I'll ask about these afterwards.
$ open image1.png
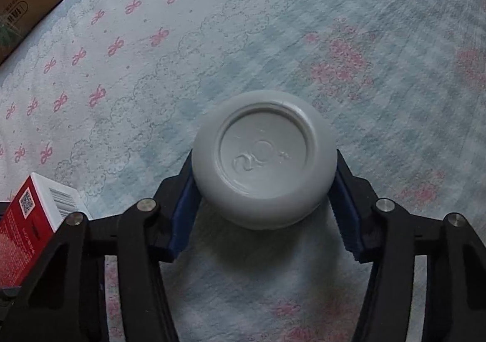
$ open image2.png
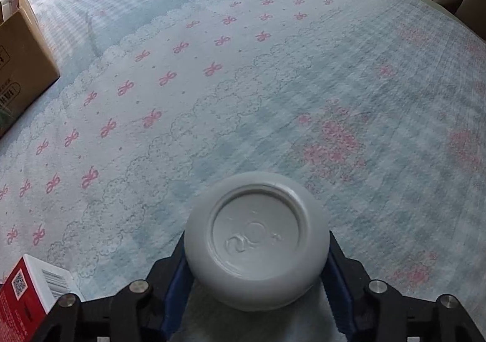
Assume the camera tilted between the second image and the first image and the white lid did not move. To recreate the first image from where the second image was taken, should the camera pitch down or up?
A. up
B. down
B
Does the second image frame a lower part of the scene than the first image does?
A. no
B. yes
A
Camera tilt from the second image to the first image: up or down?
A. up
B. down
B
